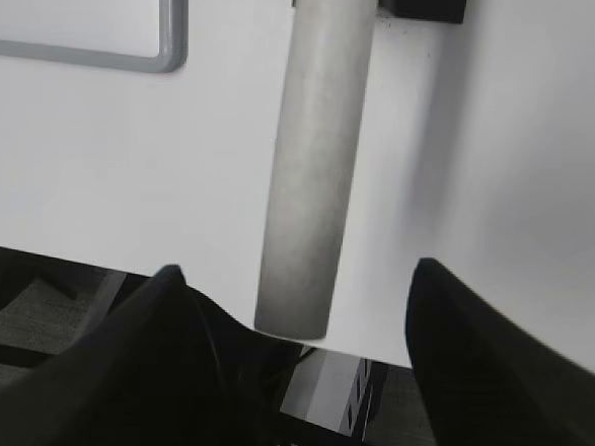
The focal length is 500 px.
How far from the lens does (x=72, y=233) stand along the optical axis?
0.31 meters

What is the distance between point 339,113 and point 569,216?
0.18 metres

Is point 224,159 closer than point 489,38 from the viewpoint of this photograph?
No

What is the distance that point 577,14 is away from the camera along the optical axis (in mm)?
212

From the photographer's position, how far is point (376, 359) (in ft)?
0.97

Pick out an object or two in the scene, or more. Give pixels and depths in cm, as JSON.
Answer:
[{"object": "board", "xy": [171, 50], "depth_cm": 25.1}, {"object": "handle", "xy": [318, 167], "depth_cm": 10.8}]

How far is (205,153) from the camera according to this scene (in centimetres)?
27.4

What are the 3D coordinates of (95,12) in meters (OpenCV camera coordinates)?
(-0.103, -0.108, 0.253)

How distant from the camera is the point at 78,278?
3.730ft

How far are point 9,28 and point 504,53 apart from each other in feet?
0.83

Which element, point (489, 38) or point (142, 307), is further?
point (489, 38)

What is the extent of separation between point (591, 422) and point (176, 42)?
242mm

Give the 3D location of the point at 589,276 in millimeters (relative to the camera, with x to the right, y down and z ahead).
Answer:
(147, 27, 252)

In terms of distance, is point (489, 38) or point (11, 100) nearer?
point (489, 38)

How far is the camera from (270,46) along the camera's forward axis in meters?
0.25

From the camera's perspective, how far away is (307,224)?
0.11 metres

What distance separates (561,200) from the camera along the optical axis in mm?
241

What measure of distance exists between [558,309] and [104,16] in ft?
0.91
